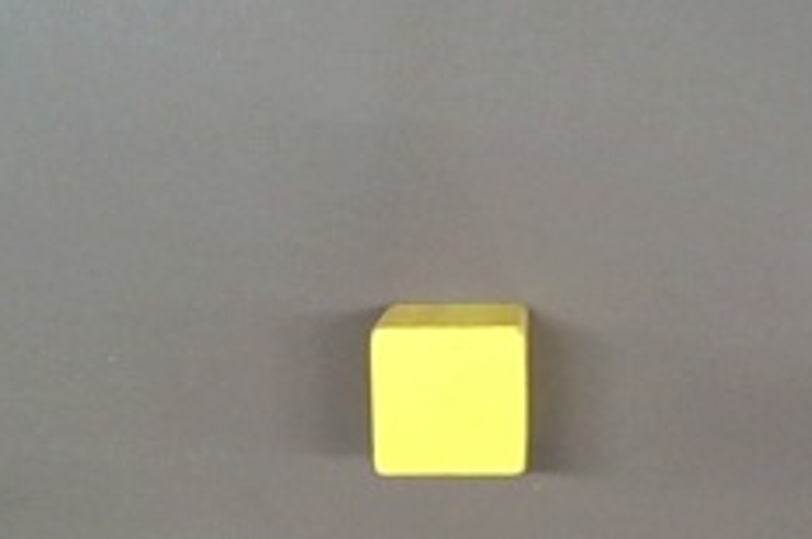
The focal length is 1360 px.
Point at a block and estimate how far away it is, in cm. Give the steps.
Location: (449, 390)
Opposite edges: (369, 390), (537, 390)
Apparent size = 537 - 369 = 168 px
Actual size ≈ 5.5 cm
Depth = focal length · actual size / apparent size = 1360 · 5.5 / 168 = 44.5 cm
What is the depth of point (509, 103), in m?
0.466
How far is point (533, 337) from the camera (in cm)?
48.7
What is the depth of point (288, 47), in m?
0.464
